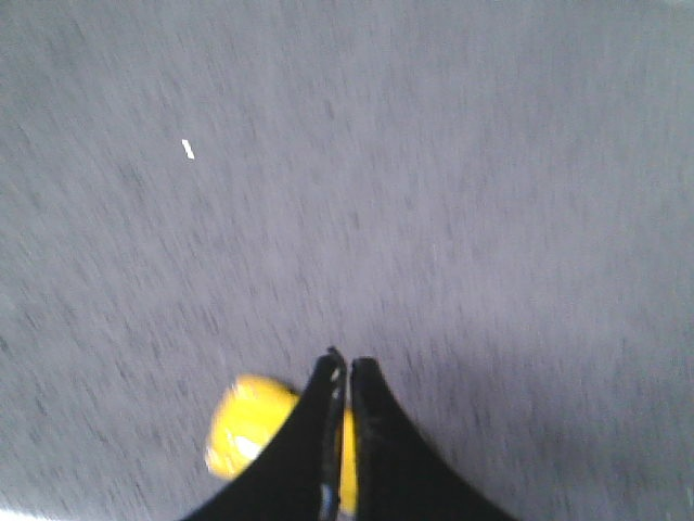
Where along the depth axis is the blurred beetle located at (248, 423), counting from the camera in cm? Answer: around 25.0 cm
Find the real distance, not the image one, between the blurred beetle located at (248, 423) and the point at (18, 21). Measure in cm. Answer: around 31.5 cm
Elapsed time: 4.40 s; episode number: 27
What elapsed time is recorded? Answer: The recorded elapsed time is 4.40 s.
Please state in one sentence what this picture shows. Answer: The picture shows a glossy yellow object partly hidden behind dark gripper fingers, on a grey speckled surface.
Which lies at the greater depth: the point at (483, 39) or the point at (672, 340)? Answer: the point at (483, 39)
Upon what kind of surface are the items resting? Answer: The items are resting on a grey, speckled surface.
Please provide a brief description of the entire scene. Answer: A grey, speckled surface fills most of the view, with a small, slim white item lying on it towards the upper left. Near the bottom, a pair of black gripper fingers extends into view in front of a shiny, rounded yellow object.
